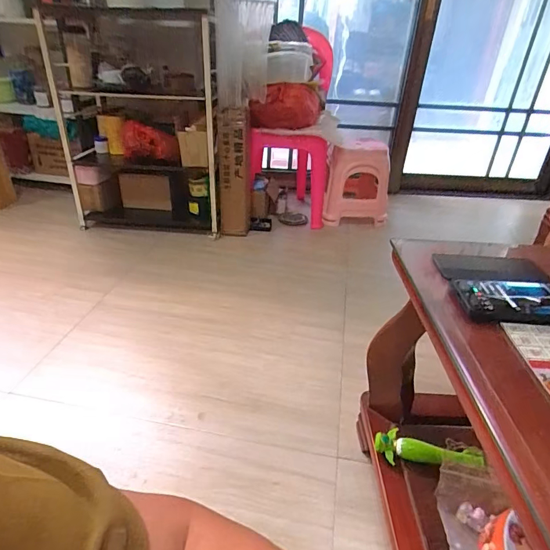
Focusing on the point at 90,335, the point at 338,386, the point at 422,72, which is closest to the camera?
the point at 338,386

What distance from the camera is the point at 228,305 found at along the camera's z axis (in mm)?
1337

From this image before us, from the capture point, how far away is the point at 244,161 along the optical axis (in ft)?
5.470

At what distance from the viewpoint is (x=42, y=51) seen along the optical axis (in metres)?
1.763

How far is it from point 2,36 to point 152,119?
116.3 centimetres

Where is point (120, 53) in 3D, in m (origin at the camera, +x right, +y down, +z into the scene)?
(-0.721, -1.032, 1.866)

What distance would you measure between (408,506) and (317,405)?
339 millimetres

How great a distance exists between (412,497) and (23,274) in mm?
1430

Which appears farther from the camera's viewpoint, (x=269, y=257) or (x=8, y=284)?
(x=269, y=257)

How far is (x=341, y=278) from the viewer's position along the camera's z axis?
1.585 m

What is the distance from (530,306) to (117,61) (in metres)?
2.002

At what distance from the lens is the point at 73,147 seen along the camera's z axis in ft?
6.348

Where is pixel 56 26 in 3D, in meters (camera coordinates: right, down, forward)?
(-0.973, -1.105, 1.784)

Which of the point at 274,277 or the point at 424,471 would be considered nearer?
the point at 424,471

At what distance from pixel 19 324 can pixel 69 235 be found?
592 millimetres

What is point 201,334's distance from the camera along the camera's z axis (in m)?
1.220

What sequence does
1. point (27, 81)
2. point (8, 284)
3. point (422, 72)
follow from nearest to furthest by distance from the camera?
point (8, 284) → point (27, 81) → point (422, 72)

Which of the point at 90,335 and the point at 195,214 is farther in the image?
the point at 195,214

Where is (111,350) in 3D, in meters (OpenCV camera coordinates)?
(-0.462, 0.214, 1.133)

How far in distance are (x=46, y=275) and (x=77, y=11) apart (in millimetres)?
1345

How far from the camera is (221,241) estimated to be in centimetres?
175.3

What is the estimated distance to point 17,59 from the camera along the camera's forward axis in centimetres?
197.6

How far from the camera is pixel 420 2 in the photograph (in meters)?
2.283
